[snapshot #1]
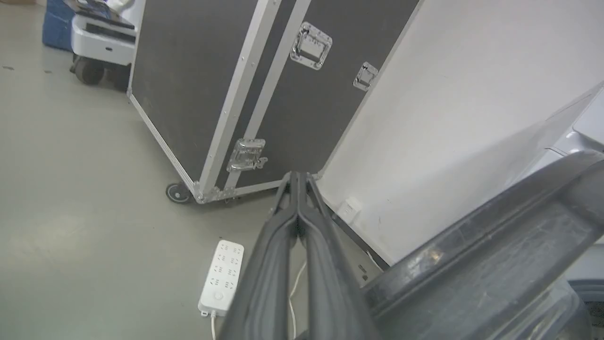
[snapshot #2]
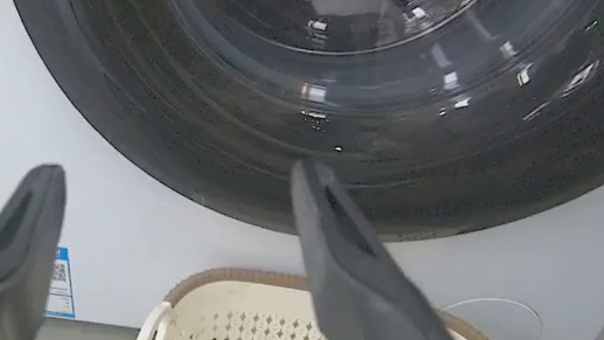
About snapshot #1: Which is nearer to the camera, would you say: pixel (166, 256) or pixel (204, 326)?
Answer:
pixel (204, 326)
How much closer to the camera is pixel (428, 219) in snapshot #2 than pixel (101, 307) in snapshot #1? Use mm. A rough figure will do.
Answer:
106 mm
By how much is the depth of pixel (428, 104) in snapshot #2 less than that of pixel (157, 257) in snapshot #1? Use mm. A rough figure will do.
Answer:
311 mm
